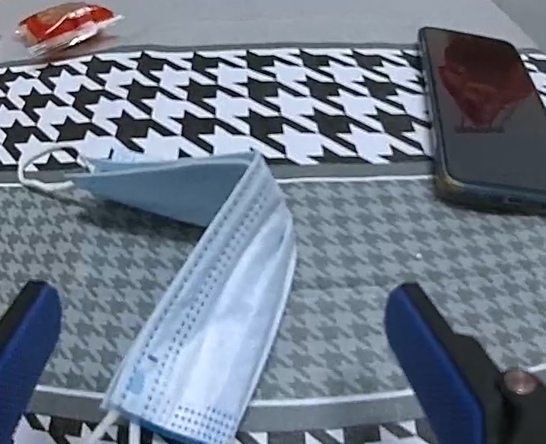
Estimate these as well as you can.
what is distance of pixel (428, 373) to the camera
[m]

0.09

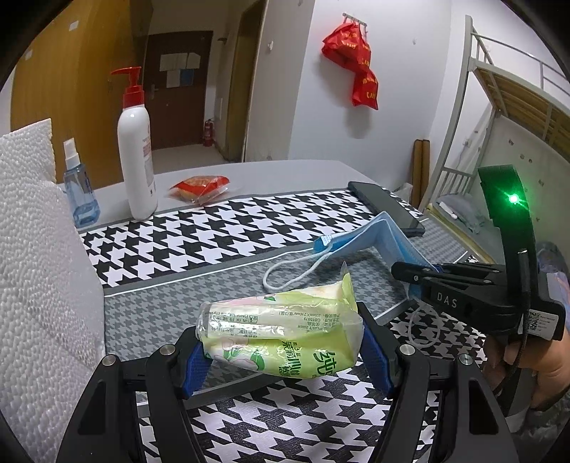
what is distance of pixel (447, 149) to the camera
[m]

0.91

